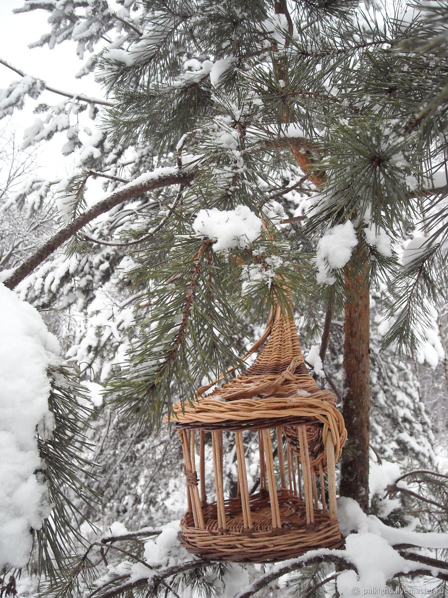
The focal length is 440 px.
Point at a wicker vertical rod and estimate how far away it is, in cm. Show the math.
Location: (271, 479)
Edges: (265, 429), (277, 528)
Size in pixels = sqrt((277 - 265)^2 + (528 - 429)^2) = 100 px
Real size ≈ 15.5 cm
Distance = focal length * real size / size in pixels = 440 * 15.5 / 100 = 68.2 cm
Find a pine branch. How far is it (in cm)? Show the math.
Location: (91, 216)
Edges: (3, 283), (182, 172)
Size in pixels = sqrt((182 - 3)^2 + (283 - 172)^2) = 211 px
Real size ≈ 33.4 cm
Distance = focal length * real size / size in pixels = 440 * 33.4 / 211 = 69.6 cm
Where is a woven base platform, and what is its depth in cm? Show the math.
Location: (261, 531)
Edges: (179, 536), (339, 527)
Size in pixels = sqrt((339 - 179)^2 + (536 - 527)^2) = 160 px
Real size ≈ 24.6 cm
Distance = focal length * real size / size in pixels = 440 * 24.6 / 160 = 67.7 cm
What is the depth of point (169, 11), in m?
0.954
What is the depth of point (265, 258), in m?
0.517
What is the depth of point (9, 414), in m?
0.392
